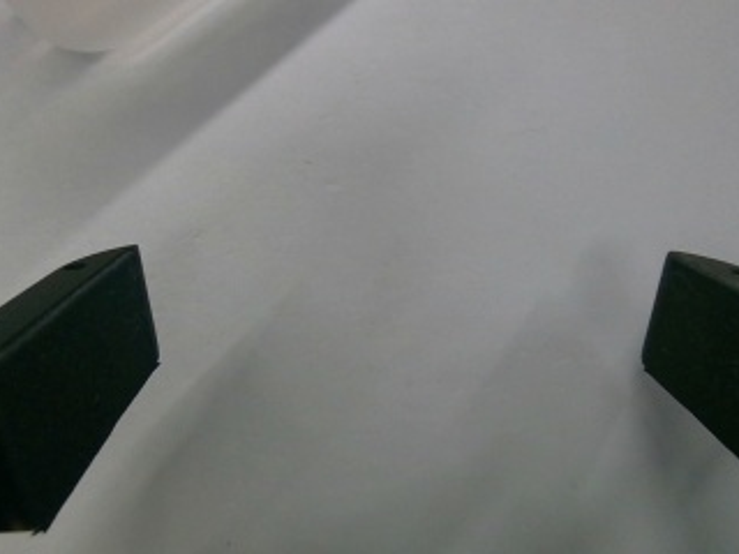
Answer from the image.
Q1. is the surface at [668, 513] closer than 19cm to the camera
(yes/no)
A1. Yes.

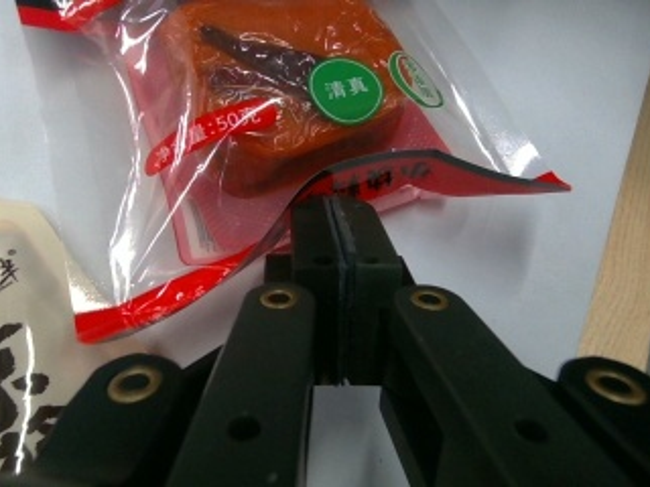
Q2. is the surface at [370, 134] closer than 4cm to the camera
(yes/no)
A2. No.

